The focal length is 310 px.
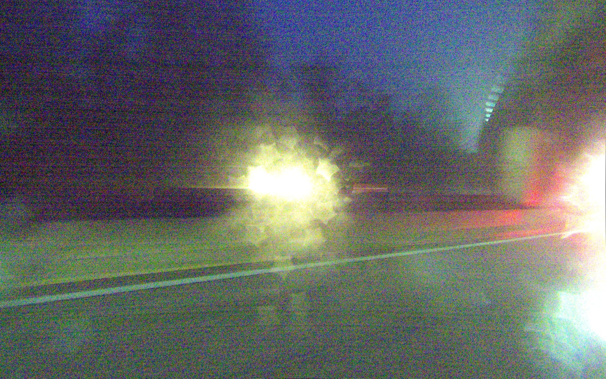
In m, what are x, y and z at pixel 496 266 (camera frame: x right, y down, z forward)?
(3.85, 1.44, 6.25)

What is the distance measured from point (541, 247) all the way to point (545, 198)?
384 inches

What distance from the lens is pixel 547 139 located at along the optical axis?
52.0 ft

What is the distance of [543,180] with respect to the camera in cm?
1601

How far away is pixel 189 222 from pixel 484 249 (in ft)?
23.3

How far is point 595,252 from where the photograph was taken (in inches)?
308

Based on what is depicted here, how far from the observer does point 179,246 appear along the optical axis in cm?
590

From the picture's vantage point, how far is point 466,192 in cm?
1535

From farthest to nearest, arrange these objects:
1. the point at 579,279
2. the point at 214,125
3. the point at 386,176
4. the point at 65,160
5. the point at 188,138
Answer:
the point at 188,138
the point at 214,125
the point at 65,160
the point at 386,176
the point at 579,279

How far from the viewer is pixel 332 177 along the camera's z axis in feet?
60.4

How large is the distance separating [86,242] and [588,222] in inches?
787

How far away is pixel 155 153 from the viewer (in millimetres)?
33921

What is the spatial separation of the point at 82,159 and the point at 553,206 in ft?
129

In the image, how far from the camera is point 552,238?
10.1 metres

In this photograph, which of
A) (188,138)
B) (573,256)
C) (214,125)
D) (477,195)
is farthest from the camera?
(188,138)

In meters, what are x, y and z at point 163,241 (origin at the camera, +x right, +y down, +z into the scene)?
(-2.64, 0.88, 5.78)

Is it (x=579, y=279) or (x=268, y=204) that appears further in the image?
(x=268, y=204)

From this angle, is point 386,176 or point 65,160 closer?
point 386,176

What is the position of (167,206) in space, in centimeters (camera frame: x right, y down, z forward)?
(-345, 34, 775)

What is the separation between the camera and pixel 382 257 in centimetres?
695

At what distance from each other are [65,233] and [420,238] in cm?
862

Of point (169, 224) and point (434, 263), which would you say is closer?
point (169, 224)

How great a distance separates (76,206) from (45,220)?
5.76 feet
